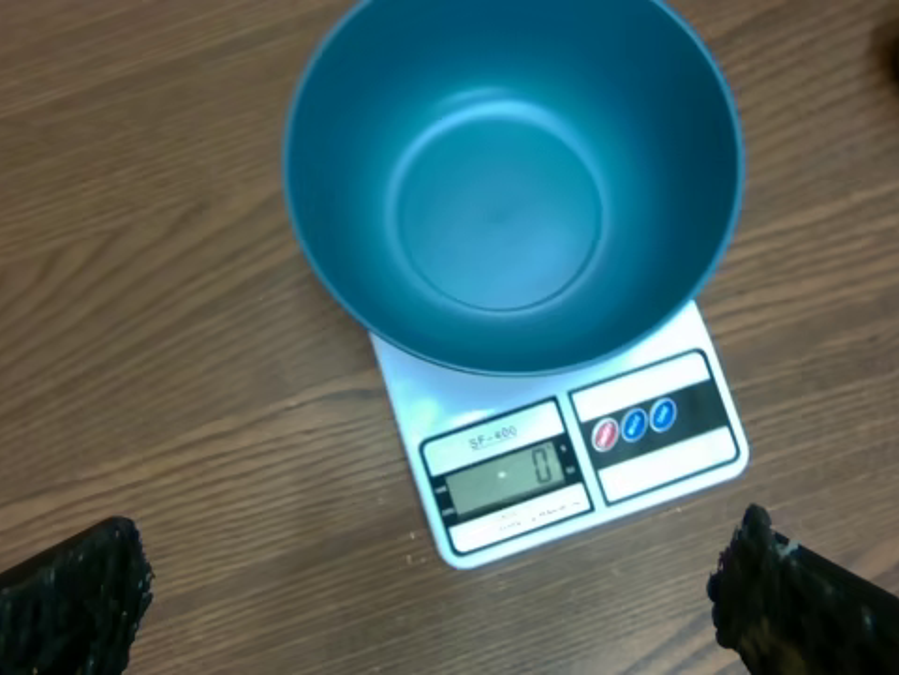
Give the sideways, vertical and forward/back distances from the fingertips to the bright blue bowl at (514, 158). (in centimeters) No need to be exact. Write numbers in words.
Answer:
Three centimetres right / two centimetres up / twenty-three centimetres forward
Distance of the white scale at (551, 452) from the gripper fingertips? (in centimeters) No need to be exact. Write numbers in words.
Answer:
Twenty centimetres
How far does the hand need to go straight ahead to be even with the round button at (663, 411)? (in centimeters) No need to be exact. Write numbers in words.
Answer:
Seventeen centimetres
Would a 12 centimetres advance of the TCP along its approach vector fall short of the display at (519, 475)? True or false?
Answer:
True
